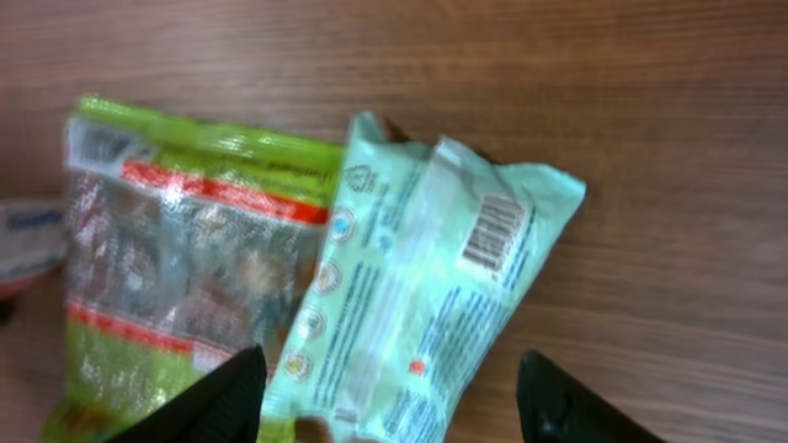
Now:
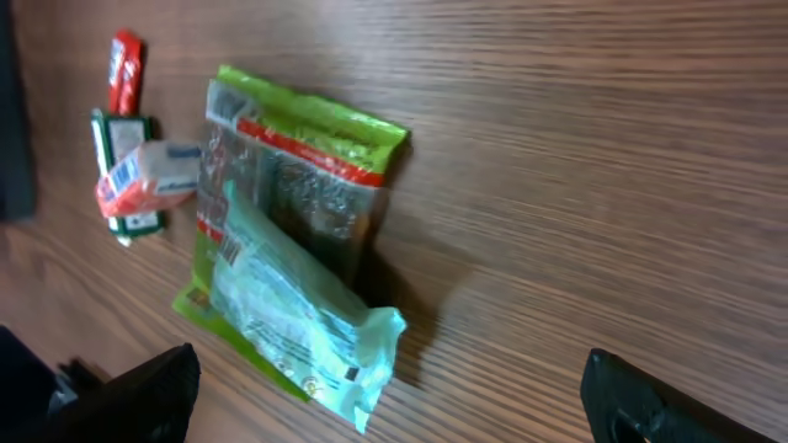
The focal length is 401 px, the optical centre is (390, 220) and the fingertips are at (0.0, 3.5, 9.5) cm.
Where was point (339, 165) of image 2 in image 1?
[280, 204]
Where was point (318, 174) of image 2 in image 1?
[251, 219]
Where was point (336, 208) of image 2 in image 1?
[283, 260]
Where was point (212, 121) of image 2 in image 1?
[78, 170]
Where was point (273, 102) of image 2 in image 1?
[171, 137]
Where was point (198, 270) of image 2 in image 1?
[77, 376]
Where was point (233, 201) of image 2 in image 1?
[133, 272]
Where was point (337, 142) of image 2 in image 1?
[274, 175]
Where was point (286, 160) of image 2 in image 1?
[201, 208]
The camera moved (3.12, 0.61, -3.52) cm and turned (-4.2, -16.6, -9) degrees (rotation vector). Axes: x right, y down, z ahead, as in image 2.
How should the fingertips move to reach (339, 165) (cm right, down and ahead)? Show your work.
In image 1: (280, 204)
Lens distortion: small
With the camera's turn undone = (280, 204) rotated by (4.2, 16.6, 9) degrees = (404, 168)
Shift in x = 404 - 339 = 65 px
Pixels from centre = 404 - 390 = 14 px
Depth = (focal length * move right - pixels from centre * move ahead) / shift = (401 * 3.12 - 14 * (-3.52)) / 65 = (1251.12 - (-49.28)) / 65 = 1300.4 / 65 = 20.0 cm
Right of the camera = (x - centre x) * depth / focal length = (339 - 390) * 20.0 / 401 = -2.5 cm
Down from the camera = (y - centre y) * depth / focal length = (165 - 220) * 20.0 / 401 = -2.7 cm
From the fingertips = (right, down, depth) - fingertips = (-2.5, -2.7, 20.0) - (0.0, 3.5, 9.5) = (-2.5, -6.2, 10.5) cm
Is that point where the fingertips would close? no
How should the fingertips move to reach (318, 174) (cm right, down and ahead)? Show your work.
In image 1: (251, 219)
Lens distortion: small
With the camera's turn undone = (251, 219) rotated by (4.2, 16.6, 9) degrees = (376, 178)
Shift in x = 376 - 318 = 58 px
Pixels from centre = 376 - 390 = -14 px
Depth = (focal length * move right - pixels from centre * move ahead) / shift = (401 * 3.12 - (-14) * (-3.52)) / 58 = (1251.12 - 49.28) / 58 = 1201.84 / 58 = 20.7 cm
Right of the camera = (x - centre x) * depth / focal length = (318 - 390) * 20.7 / 401 = -3.7 cm
Down from the camera = (y - centre y) * depth / focal length = (174 - 220) * 20.7 / 401 = -2.4 cm
From the fingertips = (right, down, depth) - fingertips = (-3.7, -2.4, 20.7) - (0.0, 3.5, 9.5) = (-3.7, -5.9, 11.2) cm
Is that point where the fingertips would close? no
